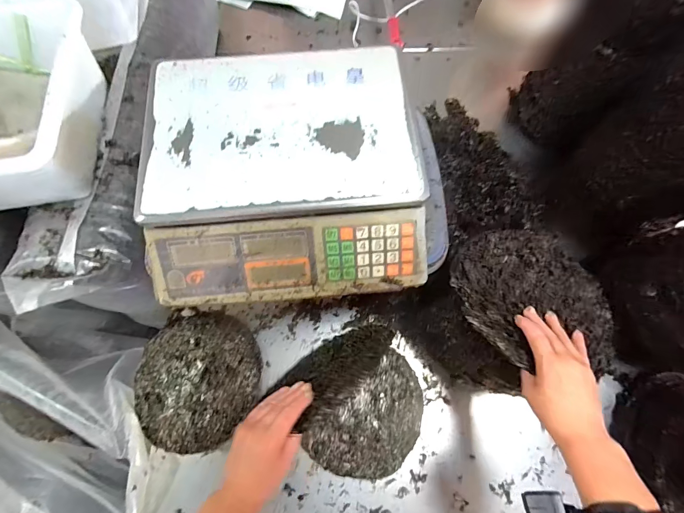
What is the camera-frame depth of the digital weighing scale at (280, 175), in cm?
43.3
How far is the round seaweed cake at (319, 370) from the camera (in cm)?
44.2
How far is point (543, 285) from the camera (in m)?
0.417
